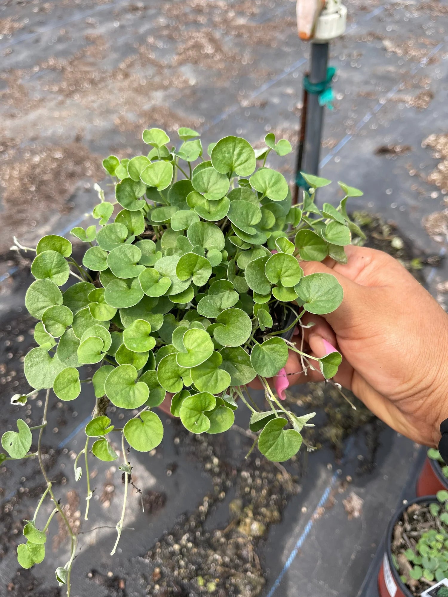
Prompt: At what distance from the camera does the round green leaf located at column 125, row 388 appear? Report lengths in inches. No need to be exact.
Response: From the lens, the round green leaf located at column 125, row 388 is about 10 in away.

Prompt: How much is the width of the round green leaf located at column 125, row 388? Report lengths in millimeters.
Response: The round green leaf located at column 125, row 388 has a width of 22 mm.

